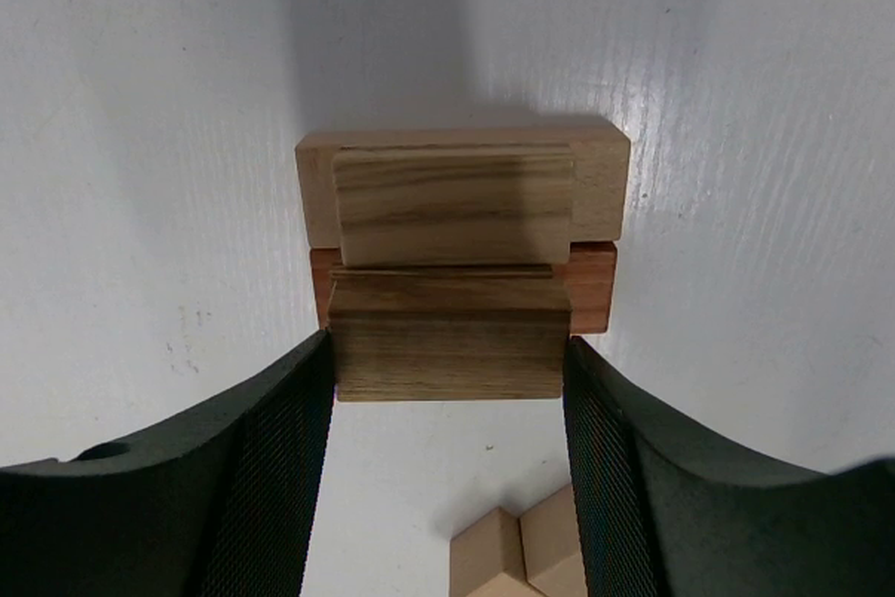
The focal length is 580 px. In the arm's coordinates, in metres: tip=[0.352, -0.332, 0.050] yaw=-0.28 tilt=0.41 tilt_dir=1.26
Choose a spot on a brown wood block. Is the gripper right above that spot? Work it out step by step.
Brown wood block: pixel (490, 590)
Going straight down, the gripper lands at: (449, 342)
Gap right in the image ≈ 0.013 m
Gap up in the image ≈ -0.117 m
Image right, in the arm's axes = (cos(yaw), sin(yaw)) = (cos(-0.28), sin(-0.28)) = (0.961, -0.276)
Image up, in the arm's axes = (-sin(yaw), cos(yaw)) = (0.276, 0.961)
Move = gap right × image right + gap up × image up = 0.013 × (0.961, -0.276) + (-0.117) × (0.276, 0.961) = (-0.020, -0.116) m
Goal = tip + move = (0.352, -0.332) + (-0.020, -0.116) = (0.332, -0.448) m
Distance to move = √((-0.020)² + (-0.116)²) = 0.118 m
Lined up (within 0.02 m)? 0.118 ≥ 0.02, so no
